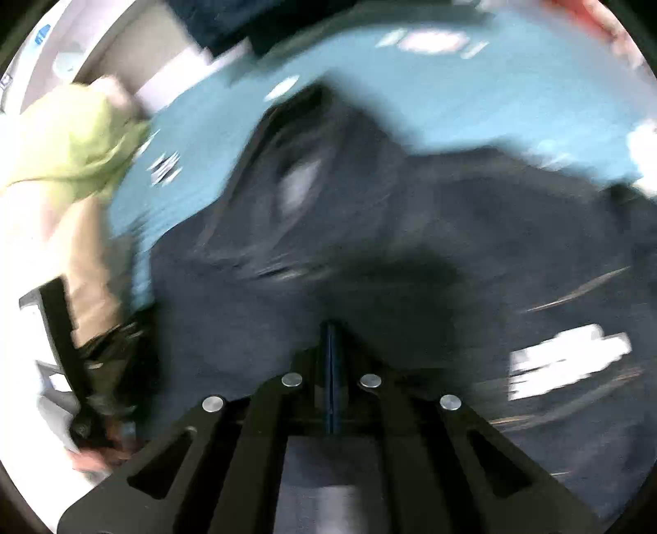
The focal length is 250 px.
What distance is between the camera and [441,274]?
0.12 m

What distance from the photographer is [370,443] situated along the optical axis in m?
0.10

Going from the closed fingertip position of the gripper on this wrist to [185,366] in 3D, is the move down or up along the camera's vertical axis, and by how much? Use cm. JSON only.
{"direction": "down", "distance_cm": 3.8}

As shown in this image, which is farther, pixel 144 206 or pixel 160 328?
pixel 144 206

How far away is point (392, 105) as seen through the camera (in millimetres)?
203

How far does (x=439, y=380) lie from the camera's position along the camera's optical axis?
0.343 feet

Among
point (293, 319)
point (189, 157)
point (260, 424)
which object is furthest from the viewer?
point (189, 157)

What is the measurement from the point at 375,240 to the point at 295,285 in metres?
0.05

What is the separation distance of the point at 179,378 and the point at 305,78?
378 millimetres

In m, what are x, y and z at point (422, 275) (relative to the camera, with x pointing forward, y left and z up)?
(0.126, -0.048, -0.003)

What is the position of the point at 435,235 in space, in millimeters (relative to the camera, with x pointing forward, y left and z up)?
(131, -58, 19)

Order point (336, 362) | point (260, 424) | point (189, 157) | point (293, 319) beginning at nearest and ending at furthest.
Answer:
point (260, 424) → point (336, 362) → point (293, 319) → point (189, 157)

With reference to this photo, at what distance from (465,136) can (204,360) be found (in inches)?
10.31

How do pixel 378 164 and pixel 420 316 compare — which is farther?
pixel 378 164

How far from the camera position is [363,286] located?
134 mm

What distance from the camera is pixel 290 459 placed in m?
0.11

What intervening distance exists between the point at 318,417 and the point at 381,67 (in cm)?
34.4

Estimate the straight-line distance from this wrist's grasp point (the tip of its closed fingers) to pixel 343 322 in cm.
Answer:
1.1

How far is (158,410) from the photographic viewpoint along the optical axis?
0.521ft

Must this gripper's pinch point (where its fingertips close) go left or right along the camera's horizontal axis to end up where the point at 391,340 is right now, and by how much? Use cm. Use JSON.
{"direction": "right", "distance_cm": 2.9}

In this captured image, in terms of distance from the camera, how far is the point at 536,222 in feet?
0.36

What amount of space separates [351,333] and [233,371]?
0.08 metres

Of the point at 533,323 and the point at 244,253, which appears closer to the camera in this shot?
the point at 533,323

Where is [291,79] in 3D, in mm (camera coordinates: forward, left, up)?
(292, 55, 276)

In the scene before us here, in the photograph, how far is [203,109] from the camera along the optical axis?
0.37 meters

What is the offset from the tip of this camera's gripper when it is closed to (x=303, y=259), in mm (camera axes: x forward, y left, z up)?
(19, 16, 42)

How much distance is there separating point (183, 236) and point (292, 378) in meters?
0.19
